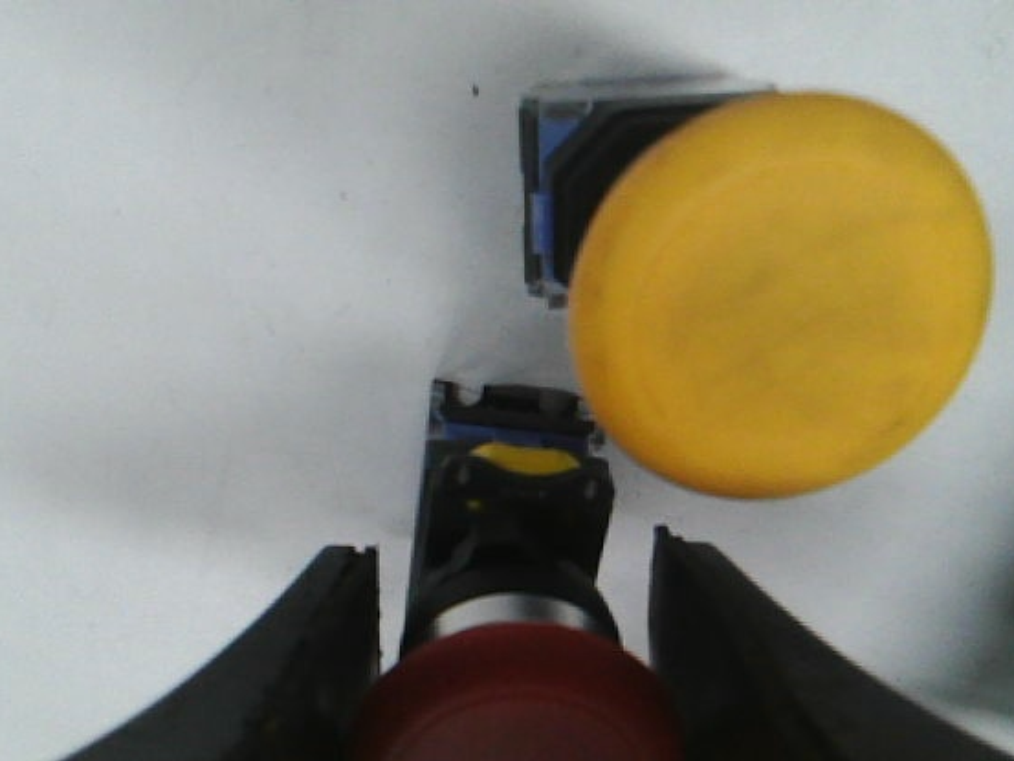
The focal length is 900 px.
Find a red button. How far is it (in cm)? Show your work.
Location: (516, 741)
Edge pixels: (352, 751), (681, 751)
Size in pixels = 681 - 352 = 329 px
Real size ~ 3.6 cm
Depth = focal length * real size / size in pixels = 900 * 3.6 / 329 = 9.8 cm
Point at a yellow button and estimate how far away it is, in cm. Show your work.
Location: (780, 285)
Edge pixels: (571, 295), (989, 295)
Size in pixels = 989 - 571 = 418 px
Real size ~ 3.7 cm
Depth = focal length * real size / size in pixels = 900 * 3.7 / 418 = 8.0 cm
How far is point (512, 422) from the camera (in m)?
0.147
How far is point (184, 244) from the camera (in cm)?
14.8
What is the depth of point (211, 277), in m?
0.150
